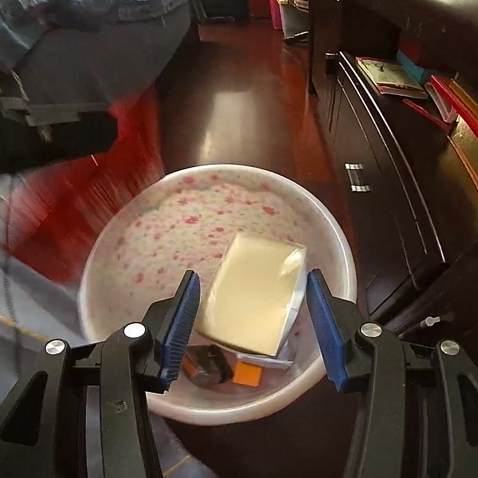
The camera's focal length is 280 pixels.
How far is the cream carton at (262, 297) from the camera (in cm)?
11.7
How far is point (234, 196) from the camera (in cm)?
28.1
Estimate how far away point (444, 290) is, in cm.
23.9
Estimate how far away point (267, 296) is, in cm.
10.8
